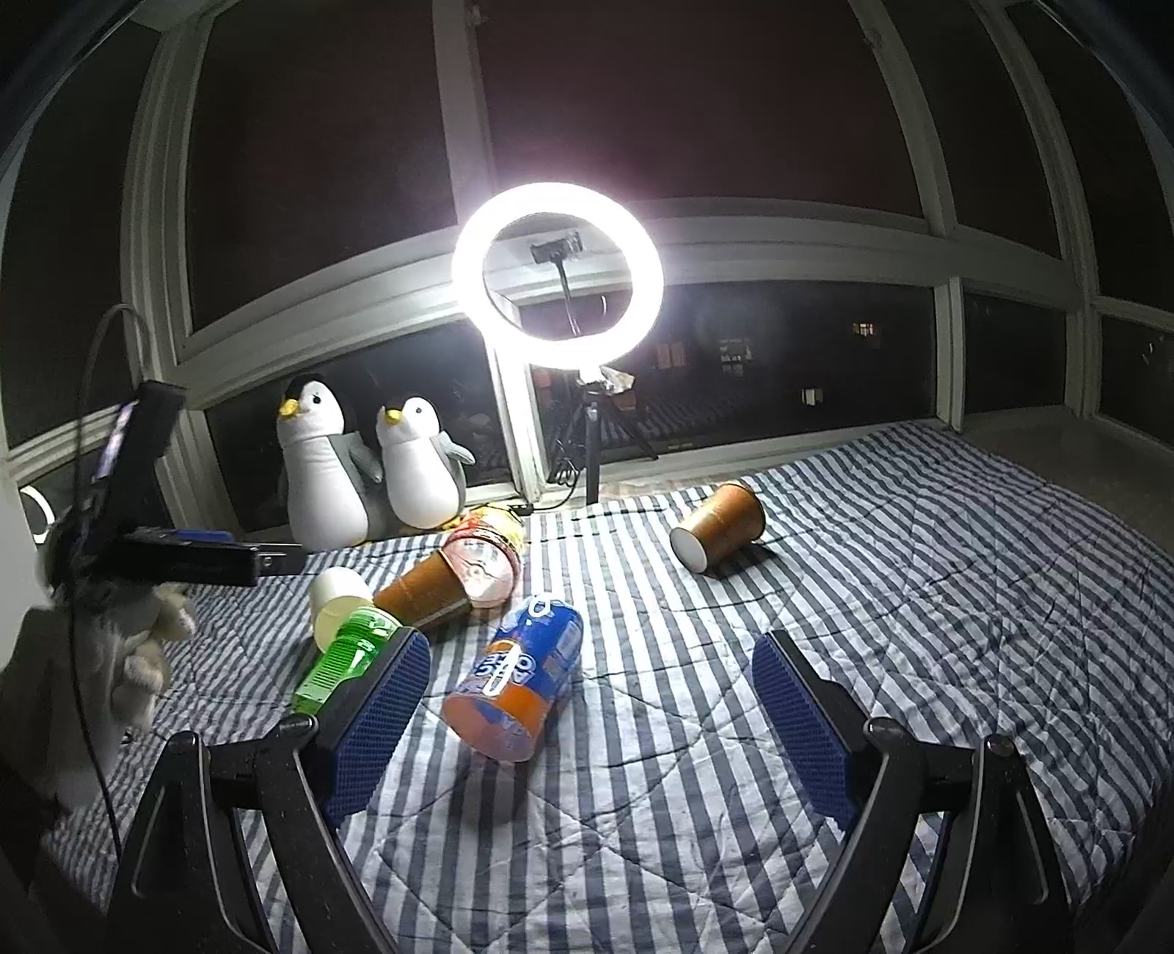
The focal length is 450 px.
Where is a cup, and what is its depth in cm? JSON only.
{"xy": [731, 518], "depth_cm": 44.5}
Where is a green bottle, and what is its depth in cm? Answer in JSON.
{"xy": [368, 627], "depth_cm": 34.8}
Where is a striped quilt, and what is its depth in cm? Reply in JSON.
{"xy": [972, 601], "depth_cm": 30.7}
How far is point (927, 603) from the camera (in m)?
0.326
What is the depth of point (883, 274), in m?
0.632
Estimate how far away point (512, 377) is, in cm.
68.4
